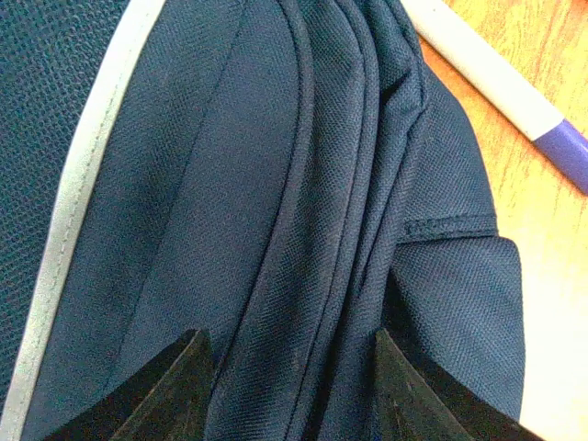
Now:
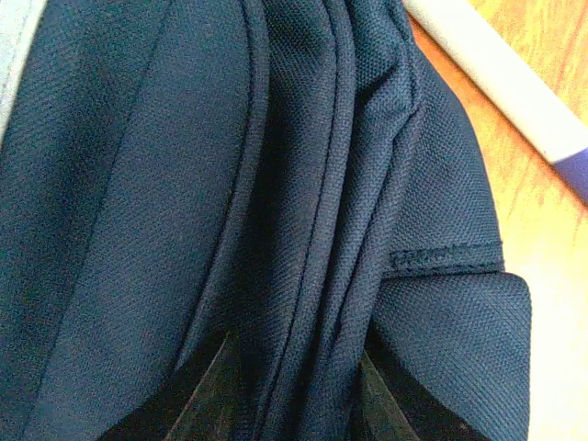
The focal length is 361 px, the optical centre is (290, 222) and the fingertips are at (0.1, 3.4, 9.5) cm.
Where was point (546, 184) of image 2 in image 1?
[530, 158]
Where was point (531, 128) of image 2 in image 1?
[515, 113]
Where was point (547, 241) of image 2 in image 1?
[533, 206]
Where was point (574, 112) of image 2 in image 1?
[550, 100]
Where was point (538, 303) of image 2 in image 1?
[528, 259]
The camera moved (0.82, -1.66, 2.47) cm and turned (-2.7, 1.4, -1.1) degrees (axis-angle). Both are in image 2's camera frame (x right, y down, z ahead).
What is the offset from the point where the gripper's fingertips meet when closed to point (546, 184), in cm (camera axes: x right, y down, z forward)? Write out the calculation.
Same point in image 1: (530, 158)
Lens distortion: small
Corrected for the turn = (530, 158) rotated by (2.7, -1.4, 1.1) degrees = (521, 146)
Parallax in y = 146 - 184 = -38 px
Pixels from centre = 146 - 222 = -76 px
Depth = (focal length * move down - pixels from centre * move ahead) / parallax = (361 * (-1.66) - (-76) * 2.47) / (-38) = (-599.26 - (-187.72)) / (-38) = -411.54 / (-38) = 10.8 cm
Right of the camera: about 7.8 cm
Down from the camera: about -1.2 cm
From the fingertips = (right, down, depth) - fingertips = (7.8, -1.2, 10.8) - (0.1, 3.4, 9.5) = (7.7, -4.6, 1.3) cm
If I closed now, would that point be between the fingertips? no
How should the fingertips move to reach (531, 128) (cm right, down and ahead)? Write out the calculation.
Same point in image 1: (515, 113)
Lens distortion: small
Corrected for the turn = (515, 113) rotated by (2.7, -1.4, 1.1) degrees = (508, 100)
Parallax in y = 100 - 128 = -28 px
Pixels from centre = 100 - 222 = -122 px
Depth = (focal length * move down - pixels from centre * move ahead) / parallax = (361 * (-1.66) - (-122) * 2.47) / (-28) = (-599.26 - (-301.34)) / (-28) = -297.92 / (-28) = 10.6 cm
Right of the camera = (x - centre x) * depth / focal length = (531 - 290) * 10.6 / 361 = 7.1 cm
Down from the camera = (y - centre y) * depth / focal length = (128 - 222) * 10.6 / 361 = -2.8 cm
From the fingertips = (right, down, depth) - fingertips = (7.1, -2.8, 10.6) - (0.1, 3.4, 9.5) = (7.0, -6.2, 1.1) cm
If I closed now, would that point be between the fingertips? no
